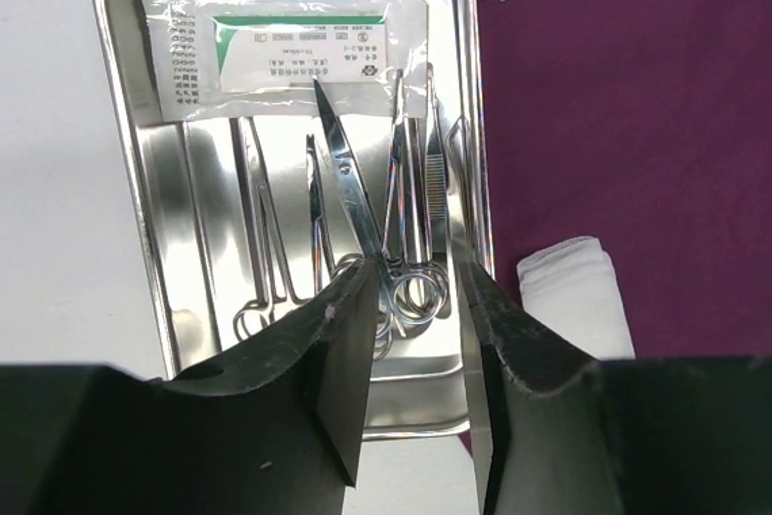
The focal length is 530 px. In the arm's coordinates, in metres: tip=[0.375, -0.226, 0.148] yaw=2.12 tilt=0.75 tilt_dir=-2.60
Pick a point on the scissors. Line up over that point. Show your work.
Scissors: at (404, 279)
Where the gripper would land: (424, 209)
Offset right in the picture ≈ -0.011 m
Offset up in the picture ≈ -0.038 m
Picture right, in the arm's axes = (cos(yaw), sin(yaw)) = (cos(2.12), sin(2.12)) = (-0.522, 0.853)
Picture up, in the arm's axes = (-sin(yaw), cos(yaw)) = (-0.853, -0.522)
Move = offset right * picture right + offset up * picture up = -0.011 * (-0.522, 0.853) + (-0.038) * (-0.853, -0.522) = (0.038, 0.010) m
New position = tip + move = (0.375, -0.226) + (0.038, 0.010) = (0.413, -0.216) m
Length of the move = sqrt(0.038^2 + 0.010^2) = 0.039 m
Lined up before moving (within 0.02 m)? 0.039 >= 0.02, so no
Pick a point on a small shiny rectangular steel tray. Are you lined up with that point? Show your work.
Small shiny rectangular steel tray: at (184, 184)
Where the gripper would land: (424, 209)
Offset right in the picture ≈ -0.125 m
Offset up in the picture ≈ 0.014 m
Picture right, in the arm's axes = (cos(yaw), sin(yaw)) = (cos(2.12), sin(2.12)) = (-0.522, 0.853)
Picture up, in the arm's axes = (-sin(yaw), cos(yaw)) = (-0.853, -0.522)
Move = offset right * picture right + offset up * picture up = -0.125 * (-0.522, 0.853) + 0.014 * (-0.853, -0.522) = (0.053, -0.114) m
New position = tip + move = (0.375, -0.226) + (0.053, -0.114) = (0.428, -0.340) m
Length of the move = sqrt(0.053^2 + (-0.114)^2) = 0.126 m
Lined up (within 0.02 m)? 0.126 >= 0.02, so no
